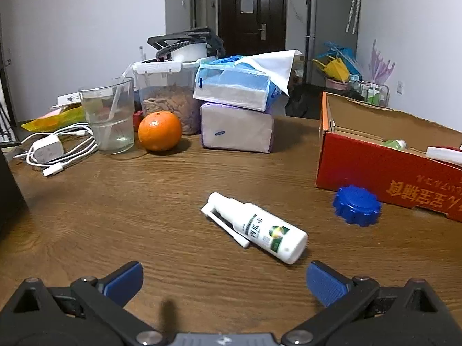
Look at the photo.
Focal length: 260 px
With respect to the red box located at 398,184, is the cup on the right or the left as seen in the photo?
Answer:
Left.
Is the spray bottle more than 20 millimetres wide from edge to edge?
Answer:
Yes.
Using the spray bottle as the baseline, is the cup closer to the camera or farther from it?
Answer:
Farther.
Looking at this image, is the red box located at 398,184 placed to the right or the left of the spray bottle?
Answer:
Right.
As seen in the frame, should the spray bottle be carried up or down to reach the cup?
Answer:
Up.
In the photo, compared with the red box located at 398,184, is the cup down or up?
Answer:
Up.
